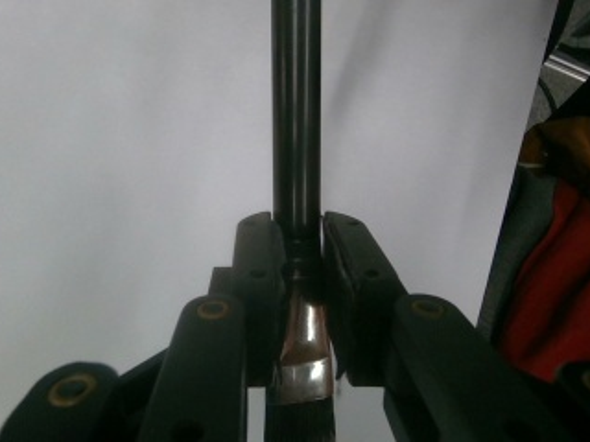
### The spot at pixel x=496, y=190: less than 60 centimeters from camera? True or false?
True

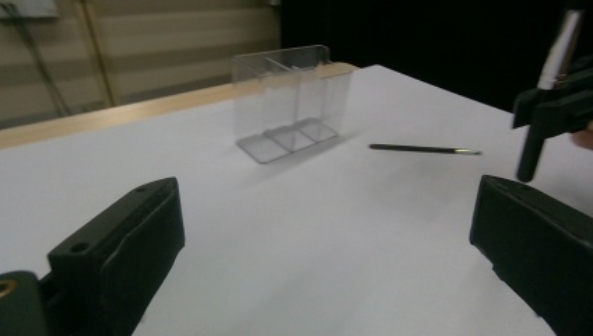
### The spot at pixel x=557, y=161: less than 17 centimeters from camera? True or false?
False

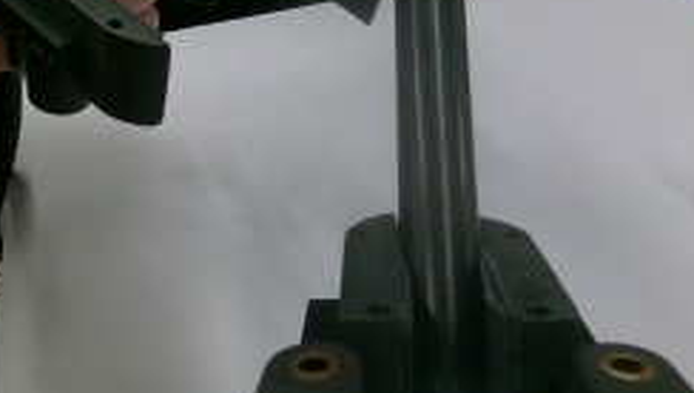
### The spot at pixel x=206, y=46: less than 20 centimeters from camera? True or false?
False

